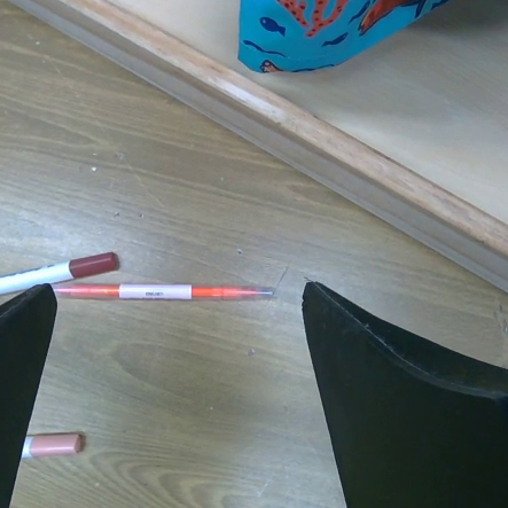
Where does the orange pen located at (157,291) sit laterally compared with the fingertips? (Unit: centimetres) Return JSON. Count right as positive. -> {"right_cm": -1.8}
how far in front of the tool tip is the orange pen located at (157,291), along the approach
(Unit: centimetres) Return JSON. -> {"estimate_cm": 8.5}
